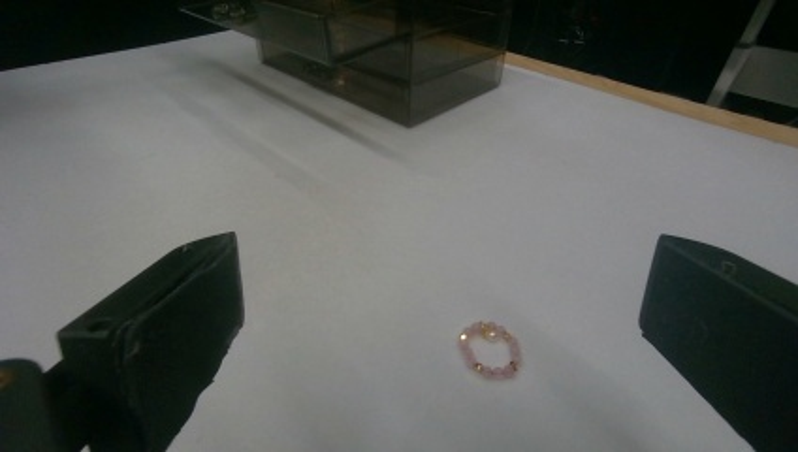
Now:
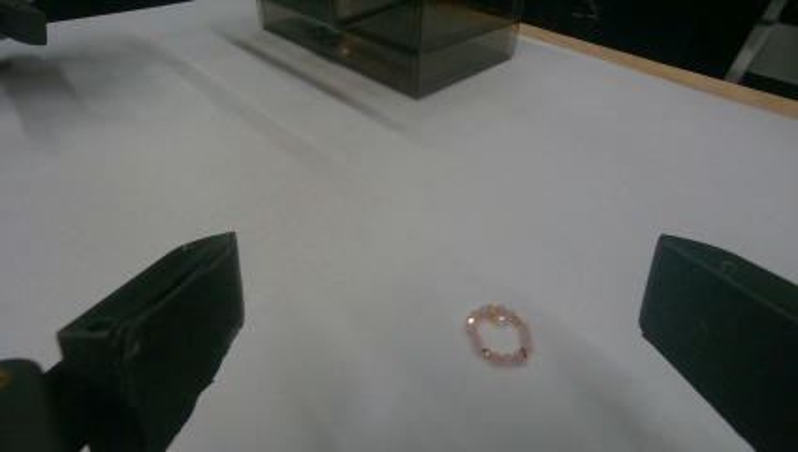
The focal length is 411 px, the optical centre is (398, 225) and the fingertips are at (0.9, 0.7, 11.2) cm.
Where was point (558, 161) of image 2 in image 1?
[546, 183]
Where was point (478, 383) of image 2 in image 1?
[471, 395]
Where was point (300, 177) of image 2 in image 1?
[298, 204]
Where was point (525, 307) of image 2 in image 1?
[514, 323]
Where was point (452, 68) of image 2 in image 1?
[443, 97]
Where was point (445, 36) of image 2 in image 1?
[435, 68]
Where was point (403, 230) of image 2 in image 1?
[398, 252]
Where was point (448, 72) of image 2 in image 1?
[439, 101]
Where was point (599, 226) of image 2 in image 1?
[587, 244]
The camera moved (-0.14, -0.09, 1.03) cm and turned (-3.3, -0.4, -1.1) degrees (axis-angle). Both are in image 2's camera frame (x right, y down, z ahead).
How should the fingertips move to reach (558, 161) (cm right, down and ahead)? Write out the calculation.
In image 1: (546, 183)
Lens distortion: small
With the camera's turn undone = (546, 183) rotated by (3.3, 0.4, 1.1) degrees = (551, 162)
Shift in x = 551 − 558 = -7 px, too small to triangulate
Depth ≈ 26.2 cm
Right of the camera = (x − centre x) × depth / focal length = (558 − 398) × 26.2 / 411 = 10.2 cm
Down from the camera = (y − centre y) × depth / focal length = (161 − 225) × 26.2 / 411 = -4.1 cm
Offset = (right, down, depth) − fingertips = (10.2, -4.1, 26.2) − (0.9, 0.7, 11.2) = (9.3, -4.8, 15.0) cm
If I closed now, would that point be between the fingertips? no
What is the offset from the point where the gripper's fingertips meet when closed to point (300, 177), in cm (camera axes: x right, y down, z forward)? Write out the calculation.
In image 1: (298, 204)
Lens distortion: small
With the camera's turn undone = (298, 204) rotated by (3.3, 0.4, 1.1) degrees = (301, 178)
Shift in x = 301 − 300 = 1 px, too small to triangulate
Depth ≈ 24.4 cm
Right of the camera = (x − centre x) × depth / focal length = (300 − 398) × 24.4 / 411 = -5.8 cm
Down from the camera = (y − centre y) × depth / focal length = (177 − 225) × 24.4 / 411 = -2.8 cm
Offset = (right, down, depth) − fingertips = (-5.8, -2.8, 24.4) − (0.9, 0.7, 11.2) = (-6.7, -3.5, 13.2) cm
If I closed now, would that point be between the fingertips? no
